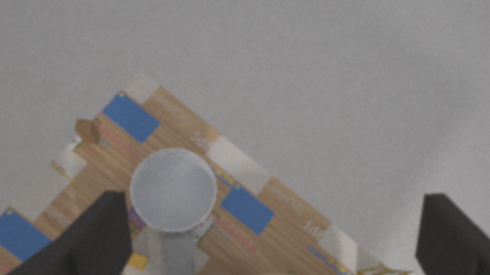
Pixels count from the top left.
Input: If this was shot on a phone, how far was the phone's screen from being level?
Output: approx. 18°
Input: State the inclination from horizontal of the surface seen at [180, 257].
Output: approx. 0°
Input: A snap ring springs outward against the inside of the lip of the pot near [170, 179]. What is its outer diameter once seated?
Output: approx. 0.098 m
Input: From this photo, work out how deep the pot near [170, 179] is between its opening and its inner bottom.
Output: approx. 0.040 m
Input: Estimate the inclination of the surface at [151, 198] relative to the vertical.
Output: approx. 90°
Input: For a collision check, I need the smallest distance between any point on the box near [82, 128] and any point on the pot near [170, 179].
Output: approx. 0.063 m
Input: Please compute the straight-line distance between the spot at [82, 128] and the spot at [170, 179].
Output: approx. 0.124 m
